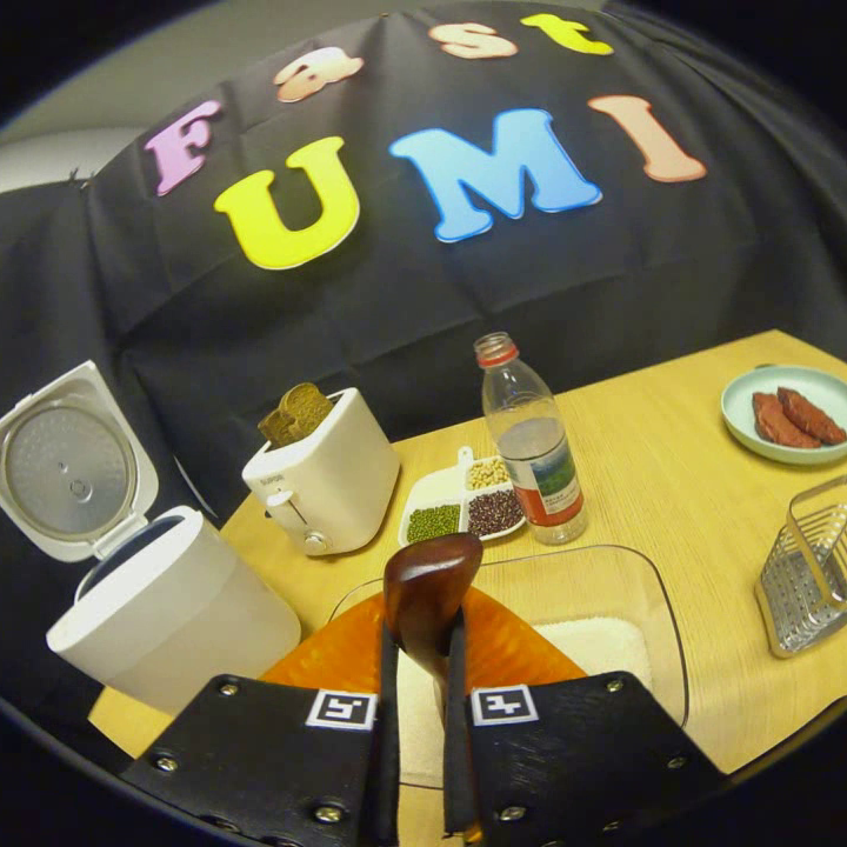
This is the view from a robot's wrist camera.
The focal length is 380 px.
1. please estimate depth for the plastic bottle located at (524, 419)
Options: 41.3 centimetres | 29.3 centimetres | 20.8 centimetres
29.3 centimetres
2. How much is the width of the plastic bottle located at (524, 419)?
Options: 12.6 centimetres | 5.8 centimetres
5.8 centimetres
